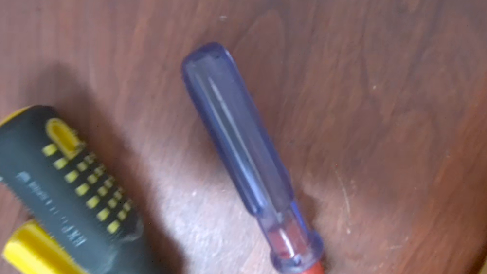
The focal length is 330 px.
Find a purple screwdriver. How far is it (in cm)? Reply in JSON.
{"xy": [242, 138], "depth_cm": 11.4}
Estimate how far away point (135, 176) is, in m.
0.136
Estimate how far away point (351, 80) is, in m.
0.121
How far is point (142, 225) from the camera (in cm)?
12.9
